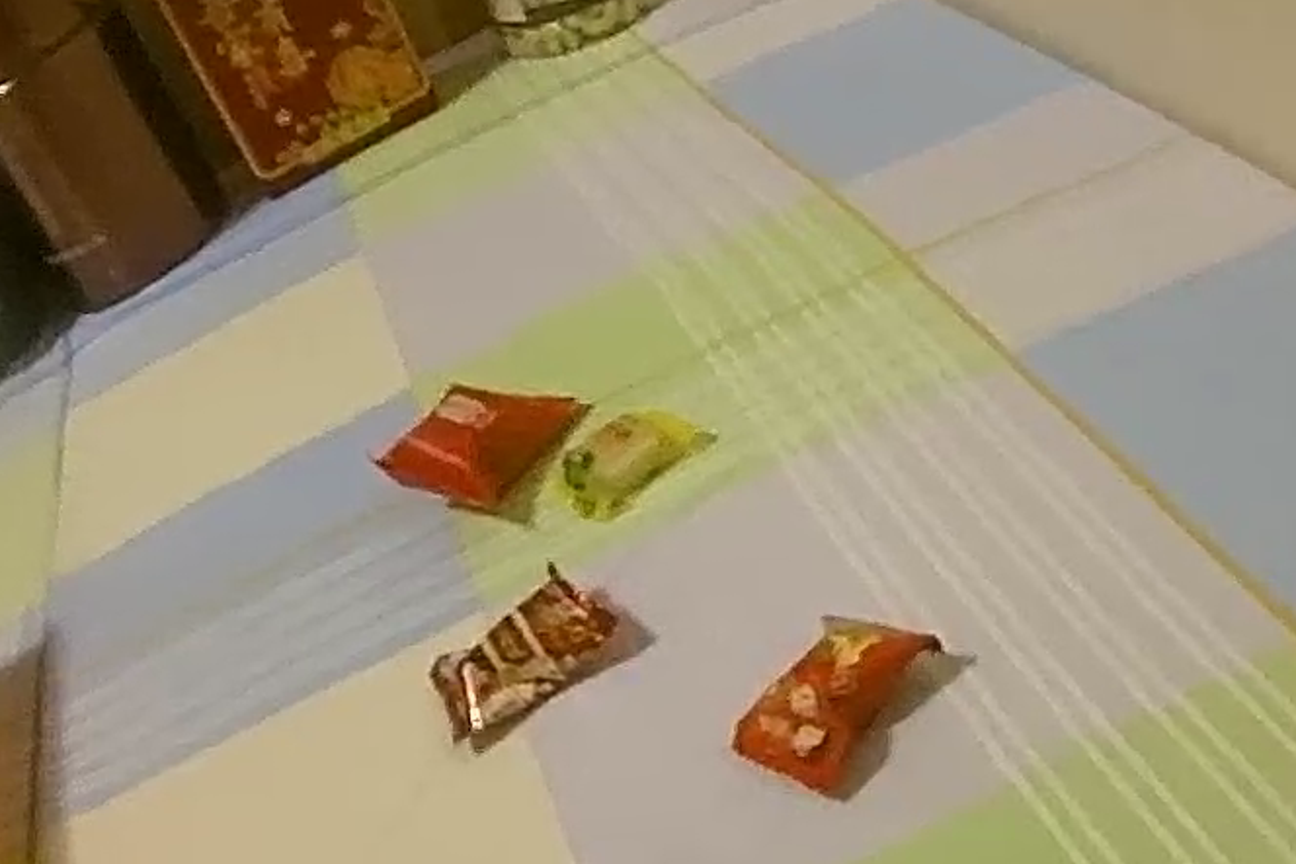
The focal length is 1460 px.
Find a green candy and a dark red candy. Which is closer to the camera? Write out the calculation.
Green candy: at (635, 453), depth ≈ 44.4 cm
Dark red candy: at (527, 658), depth ≈ 39.3 cm
Depths: 39.3 < 44.4
Closer: dark red candy
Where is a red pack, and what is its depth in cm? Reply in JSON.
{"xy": [473, 443], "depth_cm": 45.1}
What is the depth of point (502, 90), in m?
0.735
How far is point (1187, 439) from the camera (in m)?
0.391
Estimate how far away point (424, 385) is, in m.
0.539
